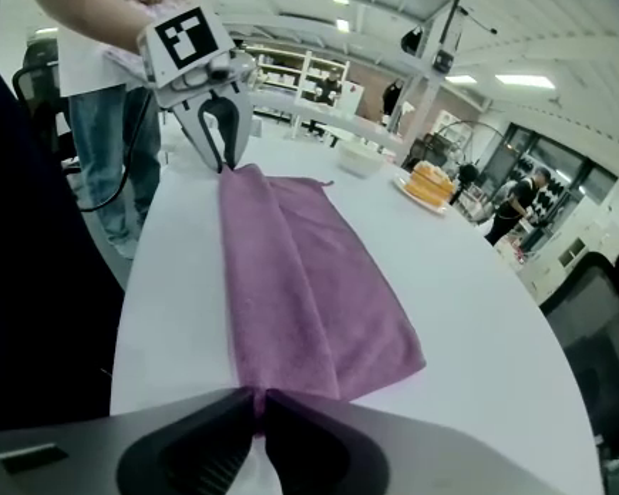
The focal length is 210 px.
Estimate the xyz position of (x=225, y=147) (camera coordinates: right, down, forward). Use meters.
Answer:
(-0.110, -0.143, 0.272)

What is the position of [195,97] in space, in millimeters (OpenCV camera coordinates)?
(-126, -190, 214)

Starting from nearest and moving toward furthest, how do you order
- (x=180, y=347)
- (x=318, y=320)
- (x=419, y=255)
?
(x=180, y=347), (x=318, y=320), (x=419, y=255)

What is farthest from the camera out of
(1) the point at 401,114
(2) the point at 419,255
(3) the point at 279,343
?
(1) the point at 401,114

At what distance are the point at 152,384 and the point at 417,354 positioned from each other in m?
0.202

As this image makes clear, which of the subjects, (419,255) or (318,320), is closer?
(318,320)

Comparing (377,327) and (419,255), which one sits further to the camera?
(419,255)

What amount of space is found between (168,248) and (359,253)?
19.6 centimetres

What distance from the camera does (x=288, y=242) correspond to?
21.2cm

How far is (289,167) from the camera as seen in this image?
0.378 m

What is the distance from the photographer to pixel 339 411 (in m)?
0.070

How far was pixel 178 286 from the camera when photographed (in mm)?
141

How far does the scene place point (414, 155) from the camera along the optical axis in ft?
9.598

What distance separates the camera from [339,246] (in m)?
0.239

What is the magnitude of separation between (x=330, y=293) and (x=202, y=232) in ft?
0.442

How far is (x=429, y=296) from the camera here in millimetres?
234

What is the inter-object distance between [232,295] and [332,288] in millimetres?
87

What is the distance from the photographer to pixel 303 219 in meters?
0.257

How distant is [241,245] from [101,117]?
0.872m

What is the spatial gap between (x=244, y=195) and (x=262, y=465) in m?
0.261

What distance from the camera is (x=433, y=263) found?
293 mm

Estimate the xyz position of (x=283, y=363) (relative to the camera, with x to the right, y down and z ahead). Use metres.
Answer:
(-0.014, 0.075, 0.125)

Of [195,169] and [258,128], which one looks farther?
[258,128]
